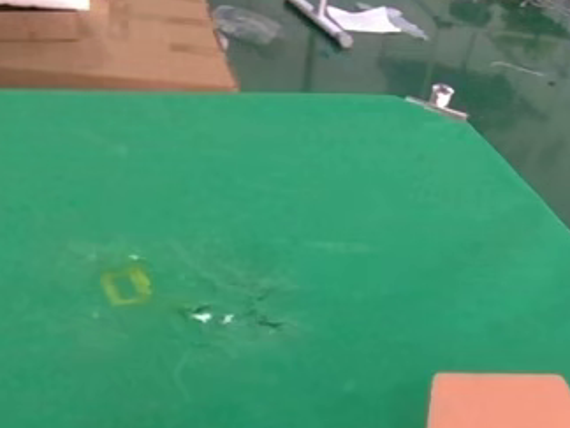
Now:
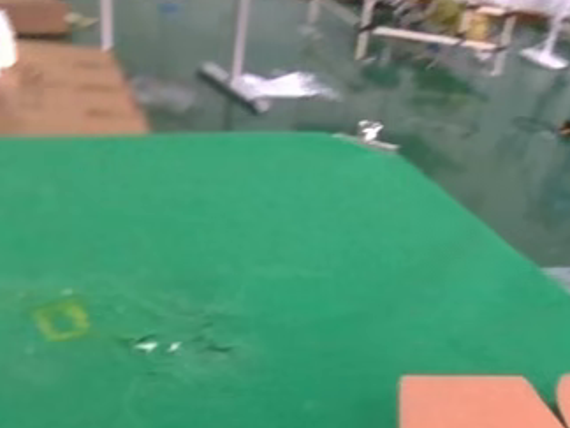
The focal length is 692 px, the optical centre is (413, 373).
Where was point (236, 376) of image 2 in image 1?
[283, 352]
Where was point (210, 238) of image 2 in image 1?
[272, 207]
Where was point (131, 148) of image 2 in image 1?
[204, 107]
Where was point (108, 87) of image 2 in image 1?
[192, 19]
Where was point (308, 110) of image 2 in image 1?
[394, 45]
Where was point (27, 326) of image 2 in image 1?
[95, 290]
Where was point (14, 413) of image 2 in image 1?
[79, 375]
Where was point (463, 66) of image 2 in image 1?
[558, 5]
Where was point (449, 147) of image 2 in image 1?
[533, 94]
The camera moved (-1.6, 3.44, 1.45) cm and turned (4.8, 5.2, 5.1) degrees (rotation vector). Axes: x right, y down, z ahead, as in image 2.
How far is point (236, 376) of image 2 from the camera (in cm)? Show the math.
Same point in image 1: (283, 352)
Lens distortion: small
Without the rotation = (283, 352) rotated by (-4.8, -5.2, -5.1) degrees = (218, 425)
Disparity in y = 425 − 376 = 49 px
Pixels from centre = 425 − 373 = 52 px
Depth = (focal length × move down − pixels from centre × move ahead) / disparity = (692 × 3.44 − 52 × 1.45) / 49 = (2380.48 − 75.4) / 49 = 2305.08 / 49 = 47.0 cm
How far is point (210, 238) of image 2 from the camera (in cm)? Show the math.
Same point in image 1: (272, 207)
Lens distortion: small
Without the rotation = (272, 207) rotated by (-4.8, -5.2, -5.1) degrees = (196, 280)
Disparity in y = 280 − 238 = 42 px
Pixels from centre = 280 − 373 = -93 px
Depth = (focal length × move down − pixels from centre × move ahead) / disparity = (692 × 3.44 − (-93) × 1.45) / 42 = (2380.48 − (-134.85)) / 42 = 2515.33 / 42 = 59.9 cm
